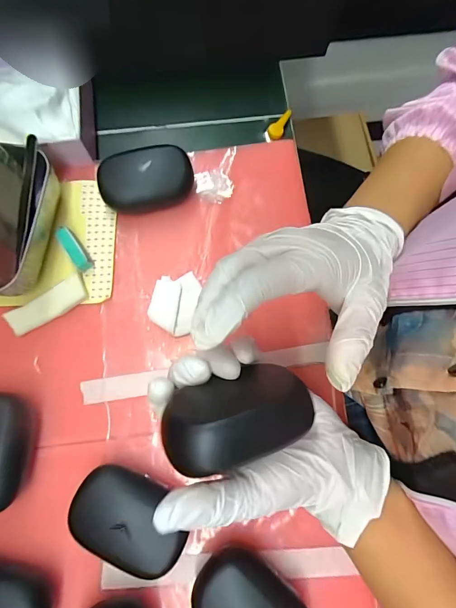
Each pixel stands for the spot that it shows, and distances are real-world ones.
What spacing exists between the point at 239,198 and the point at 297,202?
0.060m

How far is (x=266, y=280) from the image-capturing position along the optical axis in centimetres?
17.2

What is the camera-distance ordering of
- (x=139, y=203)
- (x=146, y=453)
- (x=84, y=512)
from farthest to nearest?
1. (x=139, y=203)
2. (x=146, y=453)
3. (x=84, y=512)

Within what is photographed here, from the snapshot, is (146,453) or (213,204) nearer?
(146,453)

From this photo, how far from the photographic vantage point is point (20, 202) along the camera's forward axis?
0.289m

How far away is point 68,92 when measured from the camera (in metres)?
0.343

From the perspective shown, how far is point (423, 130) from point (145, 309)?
0.909 ft

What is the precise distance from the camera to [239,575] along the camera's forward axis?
0.755 ft

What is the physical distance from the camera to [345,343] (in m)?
0.173

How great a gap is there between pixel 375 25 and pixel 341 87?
0.457ft

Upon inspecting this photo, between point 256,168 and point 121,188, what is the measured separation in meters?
0.134

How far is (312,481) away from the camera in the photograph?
0.604 ft

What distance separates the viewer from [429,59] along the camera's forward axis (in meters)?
0.798

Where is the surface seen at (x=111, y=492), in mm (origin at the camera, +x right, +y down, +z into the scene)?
(-85, 137, 245)

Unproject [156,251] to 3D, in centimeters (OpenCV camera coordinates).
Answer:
(-6.8, -4.9, 31.7)

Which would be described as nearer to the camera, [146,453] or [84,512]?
[84,512]

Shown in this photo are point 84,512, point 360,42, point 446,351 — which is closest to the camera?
point 446,351

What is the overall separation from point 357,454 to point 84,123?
0.393 m

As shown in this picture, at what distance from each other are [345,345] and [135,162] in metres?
0.242

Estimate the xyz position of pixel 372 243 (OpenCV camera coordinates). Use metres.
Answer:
(0.092, -0.039, 0.215)

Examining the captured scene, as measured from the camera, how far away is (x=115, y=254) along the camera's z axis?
314 mm

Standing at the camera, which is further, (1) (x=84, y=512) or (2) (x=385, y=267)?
(1) (x=84, y=512)

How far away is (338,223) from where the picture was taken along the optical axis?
24.2cm
